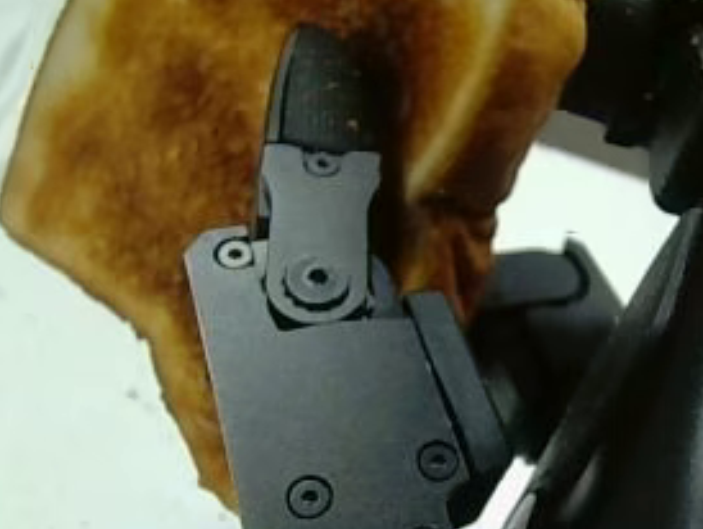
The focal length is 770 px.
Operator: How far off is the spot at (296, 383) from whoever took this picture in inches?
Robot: About 3.0 inches
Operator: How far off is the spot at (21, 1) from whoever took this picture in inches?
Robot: About 16.4 inches
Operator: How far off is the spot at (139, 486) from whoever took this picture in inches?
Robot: About 10.2 inches
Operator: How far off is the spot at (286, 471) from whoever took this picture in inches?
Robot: About 2.8 inches
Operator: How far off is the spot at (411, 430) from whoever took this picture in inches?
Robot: About 2.9 inches
